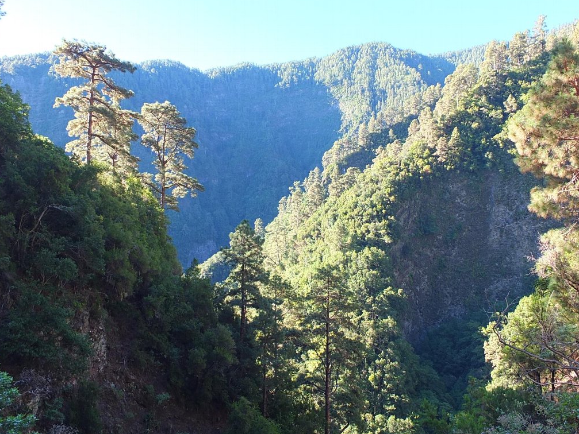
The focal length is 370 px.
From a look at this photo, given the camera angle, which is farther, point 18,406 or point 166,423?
point 166,423

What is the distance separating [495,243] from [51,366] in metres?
53.7

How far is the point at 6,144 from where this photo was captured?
11.4 m

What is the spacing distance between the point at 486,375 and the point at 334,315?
25.4m

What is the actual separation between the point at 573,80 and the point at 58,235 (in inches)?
637

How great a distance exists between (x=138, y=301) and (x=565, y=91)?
1663cm

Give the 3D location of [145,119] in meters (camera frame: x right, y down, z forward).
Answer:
(-8.35, -5.65, 21.32)

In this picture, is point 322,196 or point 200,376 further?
point 322,196

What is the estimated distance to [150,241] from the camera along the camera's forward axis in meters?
17.5

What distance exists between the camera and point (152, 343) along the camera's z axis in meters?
14.0

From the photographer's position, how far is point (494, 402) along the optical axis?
46.9 ft

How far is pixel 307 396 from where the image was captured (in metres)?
18.7

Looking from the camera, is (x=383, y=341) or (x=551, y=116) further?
(x=383, y=341)

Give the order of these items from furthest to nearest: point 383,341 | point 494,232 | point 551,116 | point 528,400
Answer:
point 494,232, point 383,341, point 528,400, point 551,116

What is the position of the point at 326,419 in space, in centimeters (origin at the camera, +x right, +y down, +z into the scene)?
(172, 932, 1687)

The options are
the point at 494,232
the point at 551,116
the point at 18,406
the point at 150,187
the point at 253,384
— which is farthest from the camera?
the point at 494,232

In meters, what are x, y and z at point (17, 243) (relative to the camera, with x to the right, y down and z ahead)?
(-7.52, 0.74, 10.15)

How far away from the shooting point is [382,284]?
39.4 meters

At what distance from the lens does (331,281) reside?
1739cm

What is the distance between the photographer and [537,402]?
1186 cm

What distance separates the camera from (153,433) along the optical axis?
12.0m

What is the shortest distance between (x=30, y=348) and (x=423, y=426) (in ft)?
90.3

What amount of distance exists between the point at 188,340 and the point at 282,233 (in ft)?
171
